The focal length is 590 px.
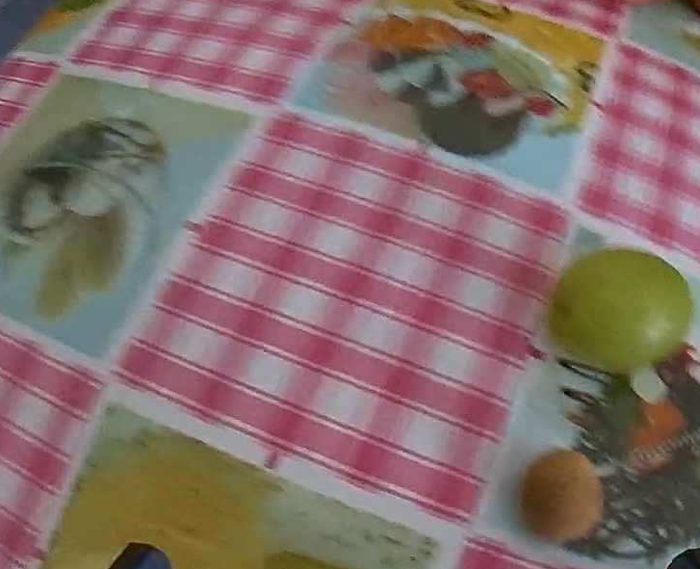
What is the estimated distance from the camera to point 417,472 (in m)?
0.17

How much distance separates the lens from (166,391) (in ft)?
0.59

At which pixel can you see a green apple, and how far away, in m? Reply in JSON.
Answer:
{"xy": [620, 307], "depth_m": 0.160}

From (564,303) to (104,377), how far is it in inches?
5.82

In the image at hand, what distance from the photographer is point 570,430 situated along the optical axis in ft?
0.57

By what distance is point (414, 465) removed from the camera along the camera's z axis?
6.65 inches

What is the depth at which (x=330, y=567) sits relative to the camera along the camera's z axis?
0.507ft

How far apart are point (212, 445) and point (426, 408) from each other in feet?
0.22

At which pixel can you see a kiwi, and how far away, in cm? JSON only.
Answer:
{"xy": [559, 495], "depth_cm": 14.5}

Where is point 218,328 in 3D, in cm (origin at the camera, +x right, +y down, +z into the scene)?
(-4.3, 1.4, 19.1)

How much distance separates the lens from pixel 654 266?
16.5 cm

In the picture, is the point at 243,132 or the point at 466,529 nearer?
the point at 466,529

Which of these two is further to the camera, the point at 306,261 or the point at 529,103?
the point at 529,103

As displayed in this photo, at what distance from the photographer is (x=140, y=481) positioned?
0.546 ft

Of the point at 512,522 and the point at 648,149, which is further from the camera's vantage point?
the point at 648,149

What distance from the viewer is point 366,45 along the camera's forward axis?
0.25 m

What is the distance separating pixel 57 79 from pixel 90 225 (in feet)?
0.33

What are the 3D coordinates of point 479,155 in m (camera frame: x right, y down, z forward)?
(0.049, -0.051, 0.223)

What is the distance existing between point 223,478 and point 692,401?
158 mm
